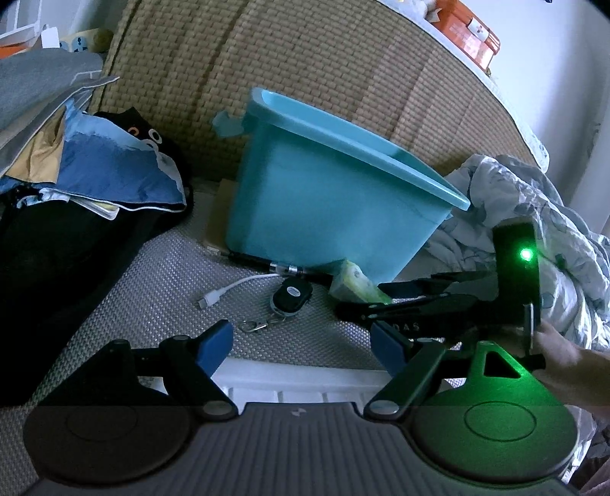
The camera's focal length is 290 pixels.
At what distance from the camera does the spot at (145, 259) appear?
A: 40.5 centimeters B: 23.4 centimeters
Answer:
B
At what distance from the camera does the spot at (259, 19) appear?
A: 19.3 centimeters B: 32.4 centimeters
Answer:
B
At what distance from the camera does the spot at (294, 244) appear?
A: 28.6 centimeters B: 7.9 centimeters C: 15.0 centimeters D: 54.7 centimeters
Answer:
A
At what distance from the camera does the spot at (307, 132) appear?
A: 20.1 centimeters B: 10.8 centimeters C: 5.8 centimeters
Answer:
A
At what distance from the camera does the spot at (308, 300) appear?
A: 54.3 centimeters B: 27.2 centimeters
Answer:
B
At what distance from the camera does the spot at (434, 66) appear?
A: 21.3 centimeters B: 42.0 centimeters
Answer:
B
